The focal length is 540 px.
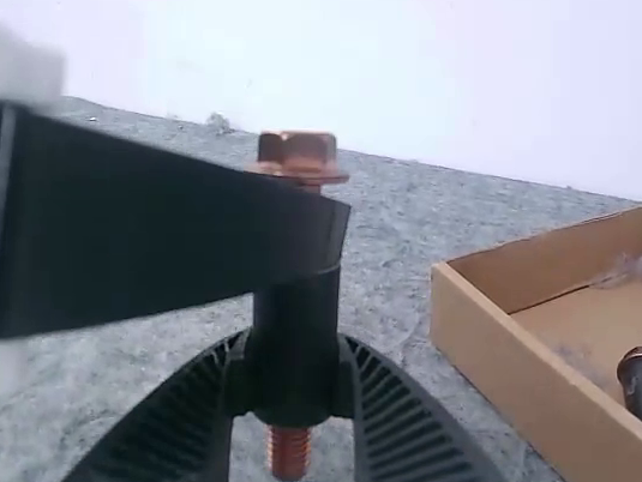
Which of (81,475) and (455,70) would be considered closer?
(81,475)

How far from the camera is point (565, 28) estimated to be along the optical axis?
1.317ft

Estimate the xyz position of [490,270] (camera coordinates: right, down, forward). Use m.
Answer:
(0.089, 0.015, 0.289)

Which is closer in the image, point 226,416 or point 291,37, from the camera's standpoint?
point 226,416

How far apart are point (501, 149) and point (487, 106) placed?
3.8cm

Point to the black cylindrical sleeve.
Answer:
(293, 341)

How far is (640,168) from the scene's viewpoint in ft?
1.40

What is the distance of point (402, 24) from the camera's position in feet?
1.46

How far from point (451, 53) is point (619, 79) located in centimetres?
12.5

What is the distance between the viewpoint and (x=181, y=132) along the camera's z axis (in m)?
0.55

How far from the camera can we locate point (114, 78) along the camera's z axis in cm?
57.4

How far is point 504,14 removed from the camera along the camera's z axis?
0.41 m

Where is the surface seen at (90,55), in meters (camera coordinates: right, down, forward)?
(-0.245, -0.197, 0.573)

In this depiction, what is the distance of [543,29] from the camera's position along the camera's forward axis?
407 millimetres

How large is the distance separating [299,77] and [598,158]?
0.861ft

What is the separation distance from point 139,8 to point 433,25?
11.20 inches

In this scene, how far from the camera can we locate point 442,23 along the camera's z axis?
43.3 centimetres

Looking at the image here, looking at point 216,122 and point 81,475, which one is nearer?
point 81,475
